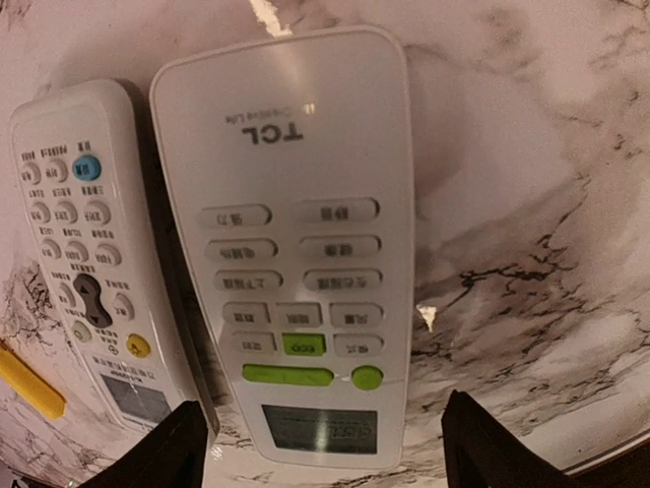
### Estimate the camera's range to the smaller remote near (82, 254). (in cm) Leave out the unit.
7.9

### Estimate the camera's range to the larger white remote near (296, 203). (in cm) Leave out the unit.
7.2

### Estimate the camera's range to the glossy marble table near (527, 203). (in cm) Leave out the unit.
7.9

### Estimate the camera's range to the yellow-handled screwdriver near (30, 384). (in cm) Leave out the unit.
15.9

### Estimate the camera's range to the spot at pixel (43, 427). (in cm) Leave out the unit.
21.4

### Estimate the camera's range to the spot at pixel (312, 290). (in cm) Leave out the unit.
7.9

